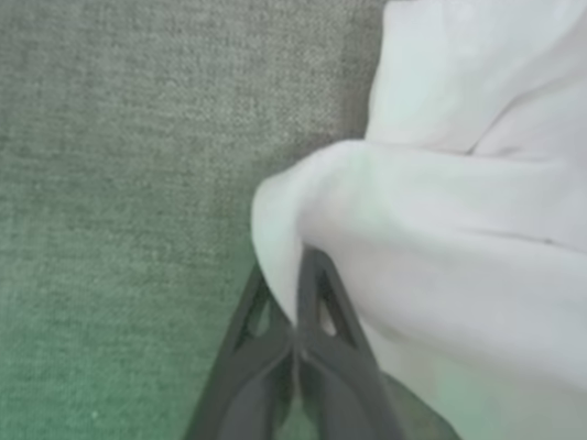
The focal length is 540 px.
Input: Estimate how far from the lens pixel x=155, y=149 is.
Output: 9.5 cm
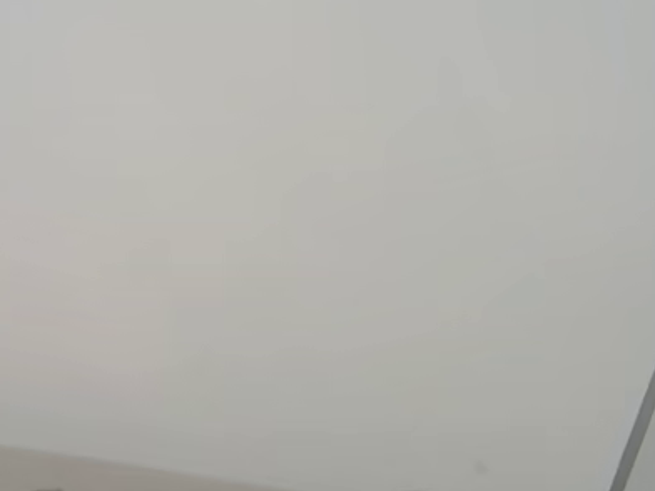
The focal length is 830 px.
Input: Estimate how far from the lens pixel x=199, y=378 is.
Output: 61.2 cm
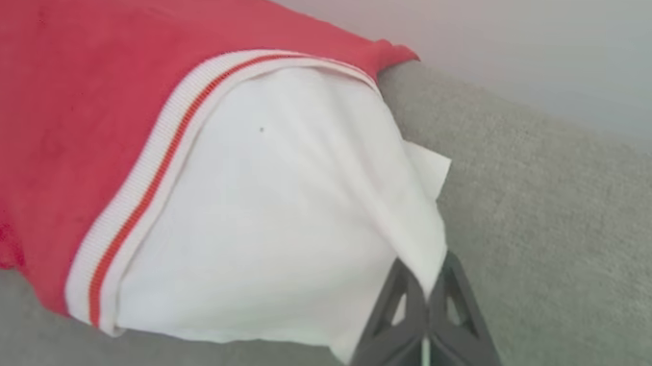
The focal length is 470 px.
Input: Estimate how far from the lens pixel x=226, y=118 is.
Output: 16.4 cm
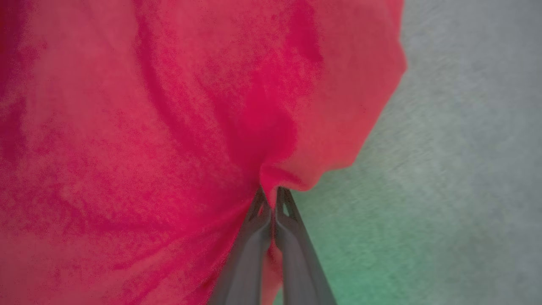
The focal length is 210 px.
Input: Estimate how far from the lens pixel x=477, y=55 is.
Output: 11.6 cm
